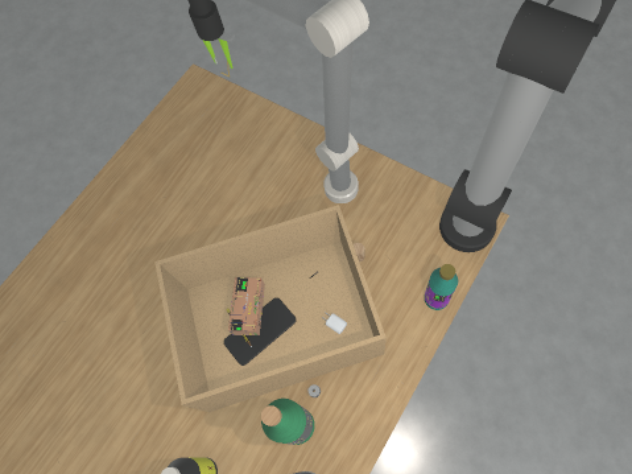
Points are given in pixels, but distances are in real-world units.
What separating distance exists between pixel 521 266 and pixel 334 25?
1.397 metres

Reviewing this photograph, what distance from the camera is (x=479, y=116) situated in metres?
2.121

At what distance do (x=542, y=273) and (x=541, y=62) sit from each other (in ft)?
4.221

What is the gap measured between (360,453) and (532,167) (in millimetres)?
1452

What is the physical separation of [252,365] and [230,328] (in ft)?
0.323

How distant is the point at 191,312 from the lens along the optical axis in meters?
1.177

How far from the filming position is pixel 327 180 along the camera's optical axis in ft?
4.097

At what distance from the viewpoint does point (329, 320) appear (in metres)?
1.117

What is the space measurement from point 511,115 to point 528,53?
0.406 ft

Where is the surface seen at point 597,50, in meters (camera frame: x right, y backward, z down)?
(1.246, -2.199, -0.824)

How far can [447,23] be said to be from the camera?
7.692 ft

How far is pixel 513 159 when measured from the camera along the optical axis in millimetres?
898

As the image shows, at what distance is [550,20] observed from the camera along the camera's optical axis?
69.5 centimetres

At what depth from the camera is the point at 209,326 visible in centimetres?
116.1

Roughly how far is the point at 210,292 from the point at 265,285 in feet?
0.433

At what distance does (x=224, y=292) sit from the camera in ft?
3.909

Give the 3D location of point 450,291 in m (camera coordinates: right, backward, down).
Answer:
(0.274, -1.005, 0.111)

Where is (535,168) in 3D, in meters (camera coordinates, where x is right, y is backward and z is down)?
(0.884, -1.997, -0.276)
